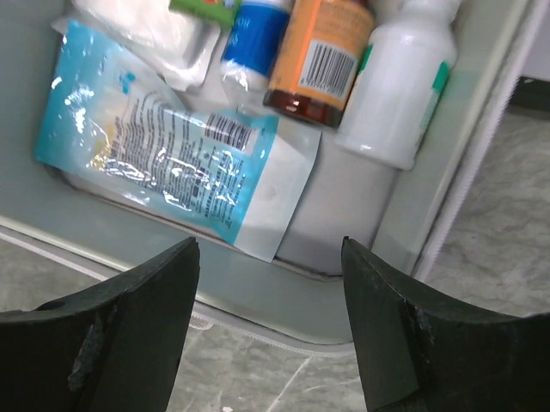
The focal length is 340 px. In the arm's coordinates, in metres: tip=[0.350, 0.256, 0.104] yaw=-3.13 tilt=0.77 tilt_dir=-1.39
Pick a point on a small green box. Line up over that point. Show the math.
Small green box: at (222, 15)
Where the gripper would land: (292, 220)
Error right in the image ≈ -0.036 m
Error up in the image ≈ 0.117 m
Image right, in the arm's axes = (cos(yaw), sin(yaw)) = (cos(-3.13), sin(-3.13)) = (-1.000, -0.012)
Image up, in the arm's axes = (-sin(yaw), cos(yaw)) = (0.012, -1.000)
Move = error right × image right + error up × image up = -0.036 × (-1.000, -0.012) + 0.117 × (0.012, -1.000) = (0.037, -0.117) m
Goal = tip + move = (0.350, 0.256) + (0.037, -0.117) = (0.387, 0.139) m
Length of the move = √(0.037² + (-0.117)²) = 0.123 m
Lined up before the move (within 0.02 m)? 0.123 ≥ 0.02, so no
